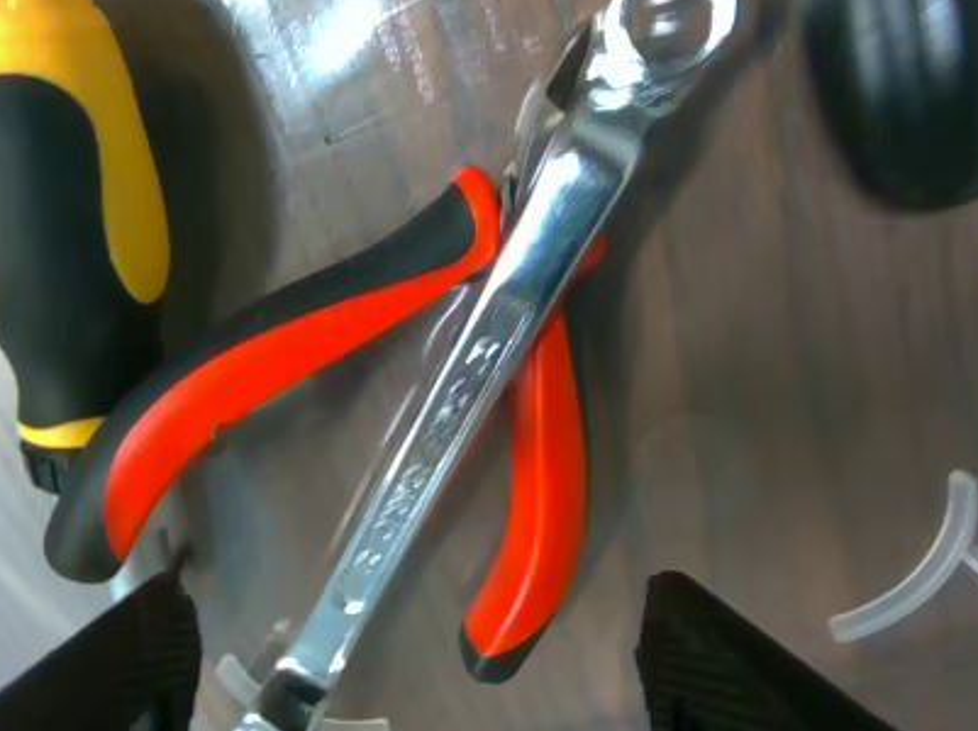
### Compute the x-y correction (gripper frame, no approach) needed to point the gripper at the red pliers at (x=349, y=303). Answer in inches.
left 0.3; up 1.3

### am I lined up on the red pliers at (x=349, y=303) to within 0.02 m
no

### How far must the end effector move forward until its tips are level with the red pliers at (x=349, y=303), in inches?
1.1

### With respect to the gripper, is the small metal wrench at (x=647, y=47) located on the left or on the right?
right

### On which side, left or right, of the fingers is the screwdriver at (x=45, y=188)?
left

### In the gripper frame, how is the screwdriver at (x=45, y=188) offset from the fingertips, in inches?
left 1.9; up 1.9; forward 1.2

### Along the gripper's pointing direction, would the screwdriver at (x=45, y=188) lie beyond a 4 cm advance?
no

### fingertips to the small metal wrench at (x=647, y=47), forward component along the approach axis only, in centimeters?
4.3

